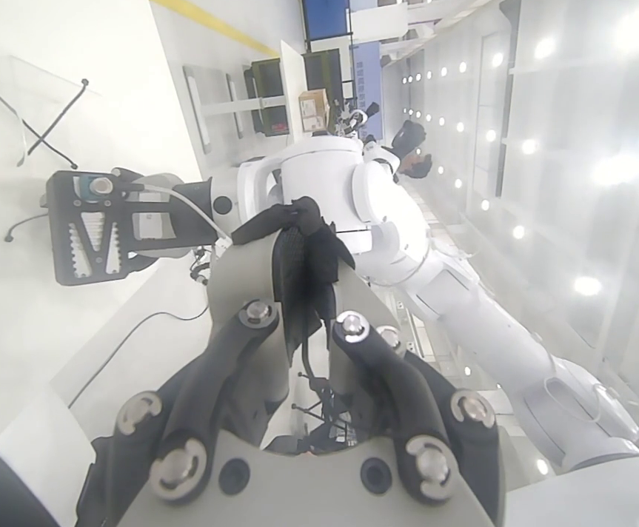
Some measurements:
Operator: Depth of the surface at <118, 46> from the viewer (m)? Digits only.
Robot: 0.395
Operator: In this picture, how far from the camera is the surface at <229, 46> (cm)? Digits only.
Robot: 248.3
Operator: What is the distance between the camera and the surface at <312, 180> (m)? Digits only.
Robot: 0.259
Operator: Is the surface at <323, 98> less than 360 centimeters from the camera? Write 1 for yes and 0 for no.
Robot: 1
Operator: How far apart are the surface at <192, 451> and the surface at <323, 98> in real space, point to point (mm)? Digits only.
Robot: 2299
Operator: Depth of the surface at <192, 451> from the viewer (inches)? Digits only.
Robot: 2.5
